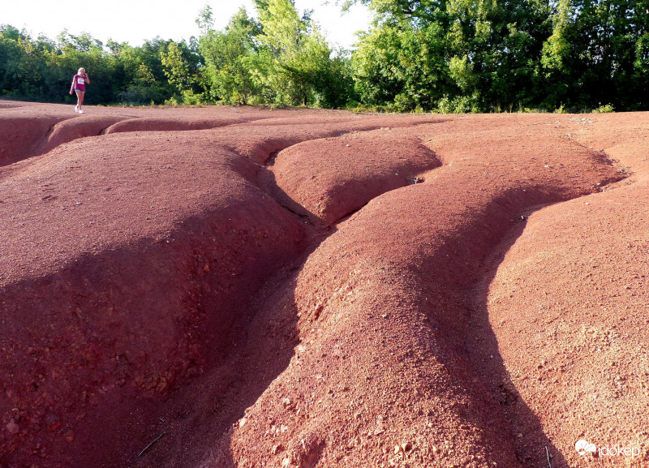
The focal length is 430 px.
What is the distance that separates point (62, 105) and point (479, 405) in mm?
17823

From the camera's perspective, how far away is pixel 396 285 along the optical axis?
361cm

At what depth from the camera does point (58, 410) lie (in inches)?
117

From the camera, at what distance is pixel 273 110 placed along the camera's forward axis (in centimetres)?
1916

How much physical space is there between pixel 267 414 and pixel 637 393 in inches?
86.7

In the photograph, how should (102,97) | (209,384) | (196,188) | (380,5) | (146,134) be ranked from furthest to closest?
(102,97), (380,5), (146,134), (196,188), (209,384)

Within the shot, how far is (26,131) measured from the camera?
30.3ft

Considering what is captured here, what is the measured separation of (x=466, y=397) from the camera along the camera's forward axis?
2699 mm

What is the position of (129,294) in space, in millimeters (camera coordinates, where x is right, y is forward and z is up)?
(-1602, 3557, -500)

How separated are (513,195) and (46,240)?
5.23 meters

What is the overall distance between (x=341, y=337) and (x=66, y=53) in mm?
32452

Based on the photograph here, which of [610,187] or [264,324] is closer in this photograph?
[264,324]

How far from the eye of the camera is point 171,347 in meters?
3.56

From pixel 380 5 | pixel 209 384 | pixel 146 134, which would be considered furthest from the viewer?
pixel 380 5

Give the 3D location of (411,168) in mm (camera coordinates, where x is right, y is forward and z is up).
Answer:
(1364, 6777, 1028)

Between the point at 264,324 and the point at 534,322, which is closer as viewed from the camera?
the point at 534,322

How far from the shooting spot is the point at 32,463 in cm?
281

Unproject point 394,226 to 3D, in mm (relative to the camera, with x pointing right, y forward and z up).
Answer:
(751, 4637, 78)

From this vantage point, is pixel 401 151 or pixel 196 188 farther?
pixel 401 151

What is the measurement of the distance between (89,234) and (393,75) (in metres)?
19.7

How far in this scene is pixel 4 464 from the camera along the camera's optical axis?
8.96ft

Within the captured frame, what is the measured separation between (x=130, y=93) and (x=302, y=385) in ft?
95.7

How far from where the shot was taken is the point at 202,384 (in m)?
3.55
